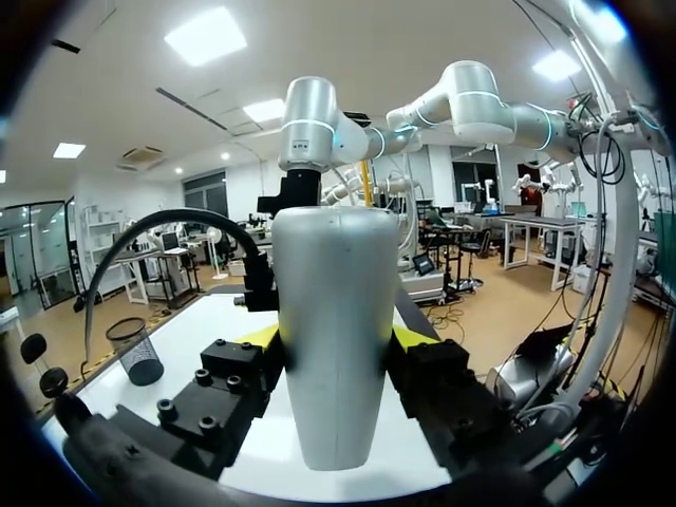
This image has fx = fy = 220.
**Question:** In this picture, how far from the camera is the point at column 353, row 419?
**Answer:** 88 mm from the camera.

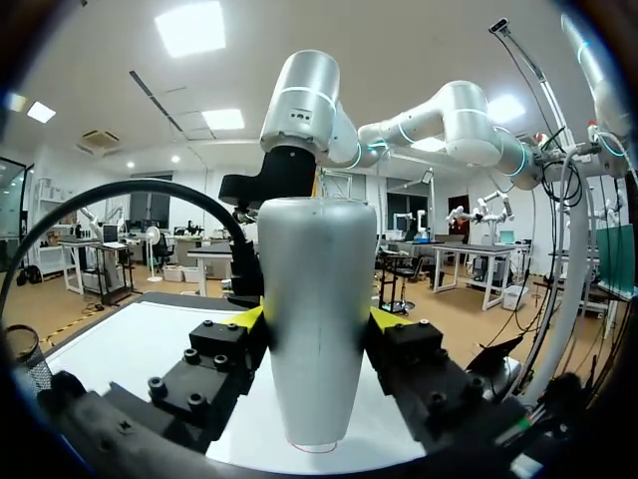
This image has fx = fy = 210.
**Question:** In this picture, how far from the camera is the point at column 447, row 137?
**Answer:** 361 mm from the camera.

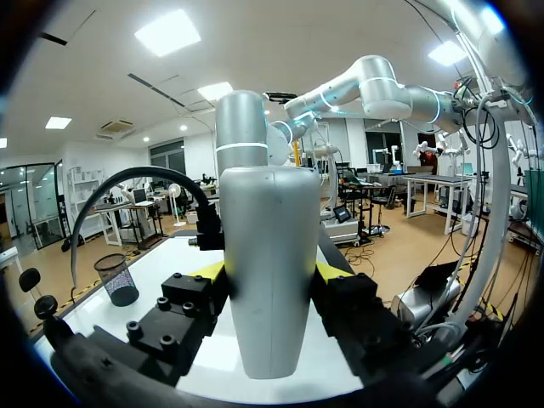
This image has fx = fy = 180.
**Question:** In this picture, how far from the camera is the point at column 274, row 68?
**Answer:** 2324 mm from the camera.

